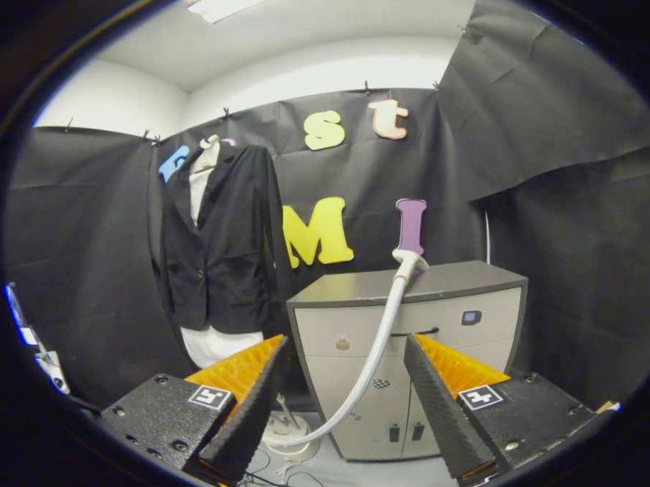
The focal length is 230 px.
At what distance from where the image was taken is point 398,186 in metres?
0.96

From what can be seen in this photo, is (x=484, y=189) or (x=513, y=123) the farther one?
(x=484, y=189)

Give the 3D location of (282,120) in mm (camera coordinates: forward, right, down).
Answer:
(1081, -247, -759)

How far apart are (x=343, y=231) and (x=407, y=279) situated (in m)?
0.59

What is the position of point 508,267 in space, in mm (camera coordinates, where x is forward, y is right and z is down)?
(692, 697, 106)

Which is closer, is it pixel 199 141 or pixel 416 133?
pixel 416 133

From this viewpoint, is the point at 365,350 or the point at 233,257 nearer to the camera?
the point at 365,350

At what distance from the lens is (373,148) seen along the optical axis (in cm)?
97.0

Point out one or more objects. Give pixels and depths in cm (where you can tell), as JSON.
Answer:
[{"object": "cabinet", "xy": [461, 280], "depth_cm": 48.0}, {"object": "black cloth wall", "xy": [570, 222]}]

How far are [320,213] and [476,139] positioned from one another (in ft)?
2.51

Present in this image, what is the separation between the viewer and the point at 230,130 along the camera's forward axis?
112.0 centimetres

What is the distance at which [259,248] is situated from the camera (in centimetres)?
61.2

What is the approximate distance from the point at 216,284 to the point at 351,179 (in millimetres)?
746

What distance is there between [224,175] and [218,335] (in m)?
0.54

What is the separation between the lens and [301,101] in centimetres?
105.7

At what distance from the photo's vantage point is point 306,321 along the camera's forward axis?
499 millimetres

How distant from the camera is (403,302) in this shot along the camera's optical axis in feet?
1.45

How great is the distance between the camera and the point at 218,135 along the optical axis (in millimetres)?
1133
